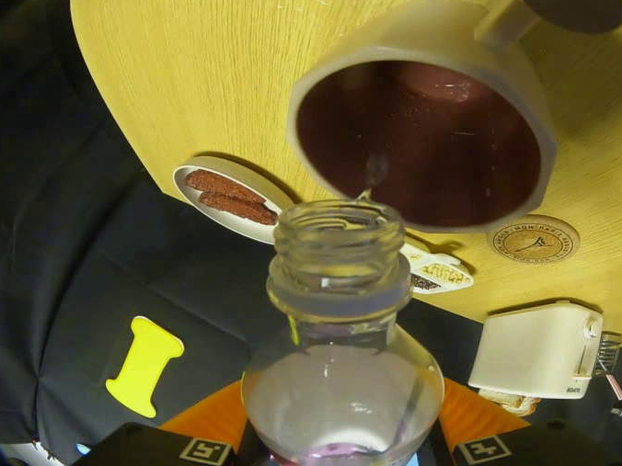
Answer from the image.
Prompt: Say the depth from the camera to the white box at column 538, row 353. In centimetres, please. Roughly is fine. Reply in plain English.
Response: Depth: 28 centimetres.

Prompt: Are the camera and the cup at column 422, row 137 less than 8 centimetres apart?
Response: No.

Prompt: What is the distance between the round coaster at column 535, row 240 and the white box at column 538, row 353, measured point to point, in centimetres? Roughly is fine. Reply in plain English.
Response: The distance is about 20 centimetres.

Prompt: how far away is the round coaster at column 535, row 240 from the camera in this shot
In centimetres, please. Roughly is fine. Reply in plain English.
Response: 24 centimetres, roughly.

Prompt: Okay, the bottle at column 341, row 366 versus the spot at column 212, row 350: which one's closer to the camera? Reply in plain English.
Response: The bottle at column 341, row 366 is closest.

